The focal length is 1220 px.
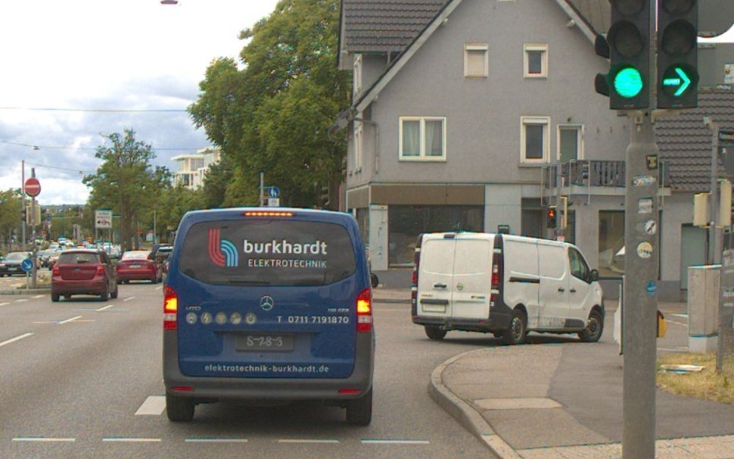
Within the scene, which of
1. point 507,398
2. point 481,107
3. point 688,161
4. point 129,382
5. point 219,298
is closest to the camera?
point 219,298

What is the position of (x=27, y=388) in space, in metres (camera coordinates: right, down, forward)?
(-3.78, 1.68, 13.40)

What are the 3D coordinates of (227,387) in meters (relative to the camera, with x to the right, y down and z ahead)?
(-1.13, 1.22, 9.81)

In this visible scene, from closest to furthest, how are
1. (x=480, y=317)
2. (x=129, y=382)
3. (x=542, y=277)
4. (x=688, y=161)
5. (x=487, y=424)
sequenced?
(x=487, y=424)
(x=129, y=382)
(x=480, y=317)
(x=542, y=277)
(x=688, y=161)

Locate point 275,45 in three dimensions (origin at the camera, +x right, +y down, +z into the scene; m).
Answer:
(-4.56, -8.74, 61.24)

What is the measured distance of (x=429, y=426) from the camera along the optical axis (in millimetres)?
11084

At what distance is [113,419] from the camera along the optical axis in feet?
36.4

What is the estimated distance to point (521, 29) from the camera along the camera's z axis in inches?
1740

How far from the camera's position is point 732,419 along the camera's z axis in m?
10.3

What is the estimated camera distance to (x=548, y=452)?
9.45 metres

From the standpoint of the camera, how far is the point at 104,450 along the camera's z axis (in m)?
9.34

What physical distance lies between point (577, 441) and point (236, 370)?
2.78m

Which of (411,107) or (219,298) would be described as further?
(411,107)

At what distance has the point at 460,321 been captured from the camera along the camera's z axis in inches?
866

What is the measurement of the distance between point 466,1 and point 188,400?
117 feet

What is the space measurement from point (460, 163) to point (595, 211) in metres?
5.82

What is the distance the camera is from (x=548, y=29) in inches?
1746

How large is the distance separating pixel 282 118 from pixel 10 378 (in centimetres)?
4447

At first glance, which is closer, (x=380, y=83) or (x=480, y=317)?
(x=480, y=317)

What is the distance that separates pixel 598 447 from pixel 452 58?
35.3 m

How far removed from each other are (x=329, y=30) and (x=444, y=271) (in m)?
39.8

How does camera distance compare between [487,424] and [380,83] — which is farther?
[380,83]

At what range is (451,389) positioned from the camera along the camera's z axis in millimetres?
13039
